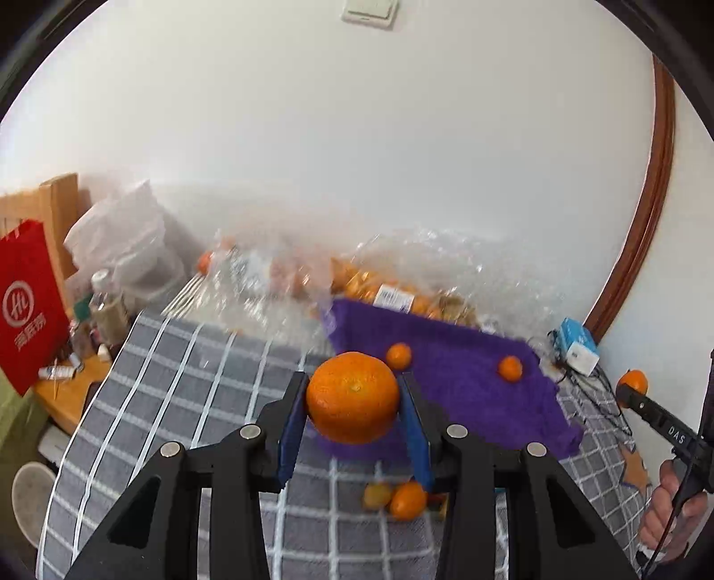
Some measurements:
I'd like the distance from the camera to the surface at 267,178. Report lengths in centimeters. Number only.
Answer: 43.3
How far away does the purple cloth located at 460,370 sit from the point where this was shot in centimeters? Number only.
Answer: 36.0
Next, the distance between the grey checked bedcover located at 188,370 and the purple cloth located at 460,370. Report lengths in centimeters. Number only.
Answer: 34.5
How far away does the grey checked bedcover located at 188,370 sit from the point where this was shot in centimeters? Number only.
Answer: 24.5
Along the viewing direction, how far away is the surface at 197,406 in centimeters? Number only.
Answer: 22.0
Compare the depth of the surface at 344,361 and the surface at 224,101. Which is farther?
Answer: surface at 224,101
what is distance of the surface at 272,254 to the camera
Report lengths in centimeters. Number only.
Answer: 35.6
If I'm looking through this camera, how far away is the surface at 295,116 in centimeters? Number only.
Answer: 37.4
